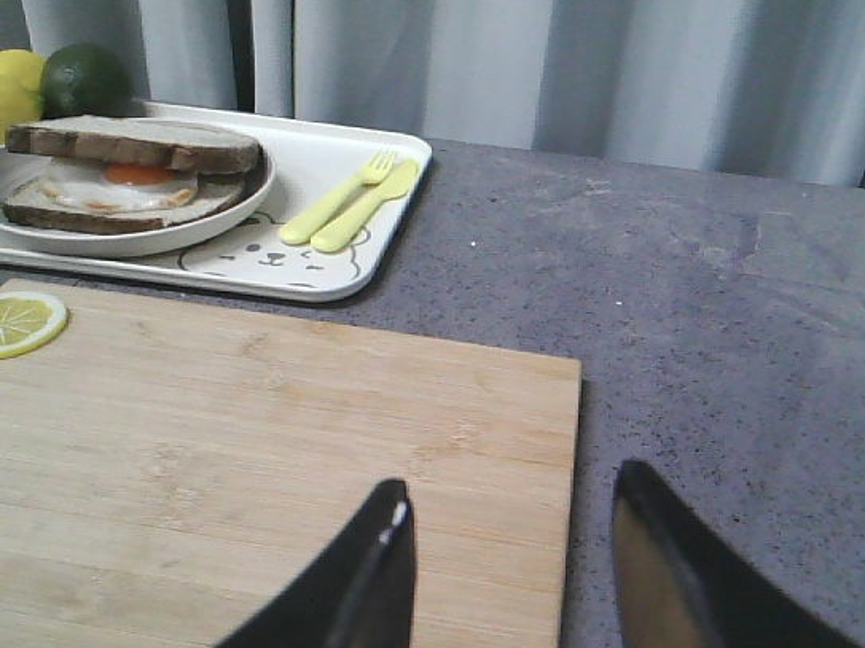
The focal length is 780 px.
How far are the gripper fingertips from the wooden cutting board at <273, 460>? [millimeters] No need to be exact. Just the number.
256
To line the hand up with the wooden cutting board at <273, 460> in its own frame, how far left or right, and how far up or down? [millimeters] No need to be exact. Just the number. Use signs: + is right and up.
-107, -111
